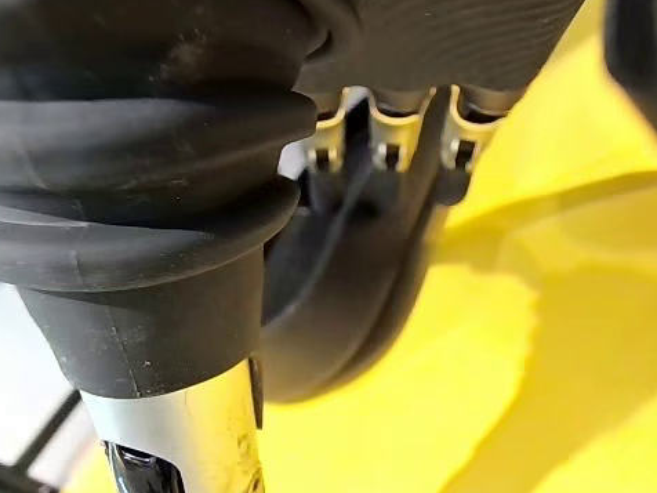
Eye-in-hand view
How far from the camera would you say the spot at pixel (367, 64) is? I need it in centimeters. roughly 8.2 cm
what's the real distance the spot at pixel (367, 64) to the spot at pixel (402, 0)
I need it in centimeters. roughly 1.5 cm
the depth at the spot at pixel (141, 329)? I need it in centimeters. roughly 6.2 cm
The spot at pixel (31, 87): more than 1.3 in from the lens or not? yes
